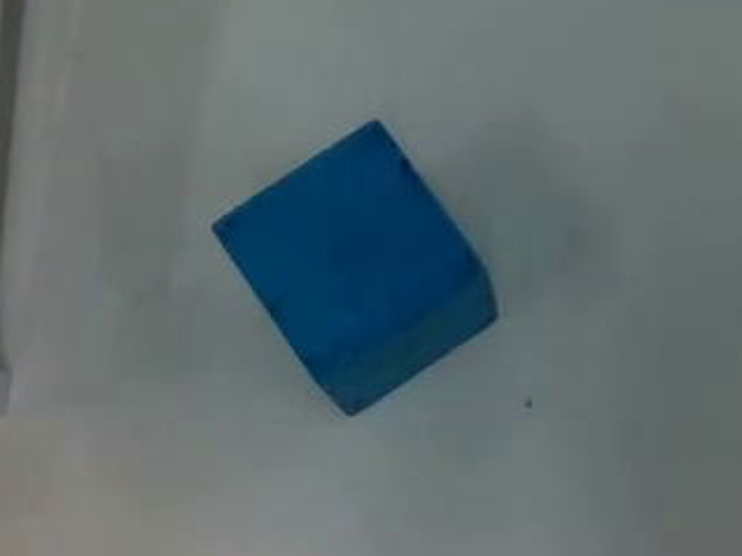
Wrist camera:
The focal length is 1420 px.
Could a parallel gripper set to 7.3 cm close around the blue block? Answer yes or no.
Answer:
Yes.
